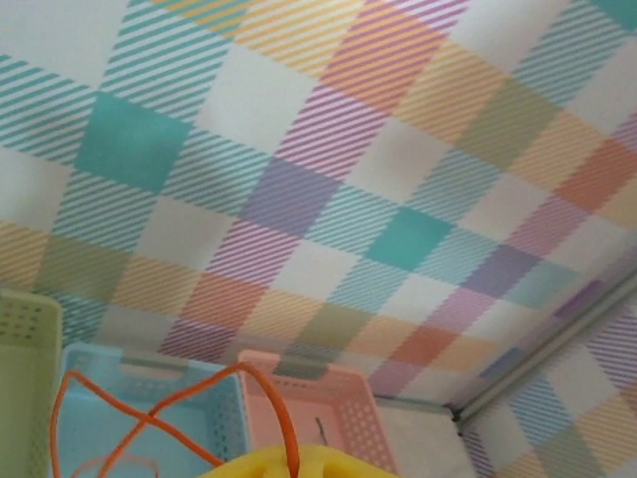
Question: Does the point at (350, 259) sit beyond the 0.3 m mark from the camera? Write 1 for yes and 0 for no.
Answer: 1

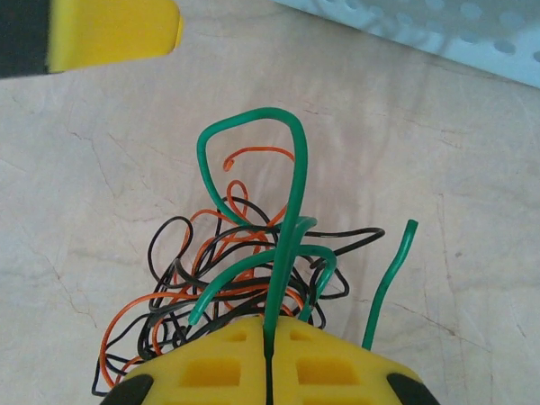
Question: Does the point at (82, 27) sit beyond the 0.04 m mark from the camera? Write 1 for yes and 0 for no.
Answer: 1

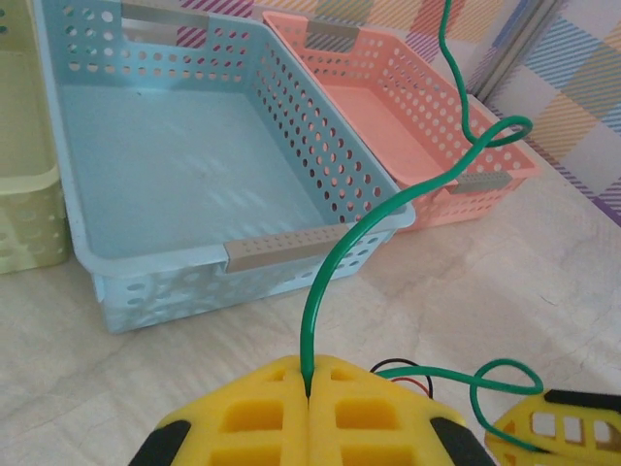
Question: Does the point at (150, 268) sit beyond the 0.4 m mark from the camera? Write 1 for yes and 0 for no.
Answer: 0

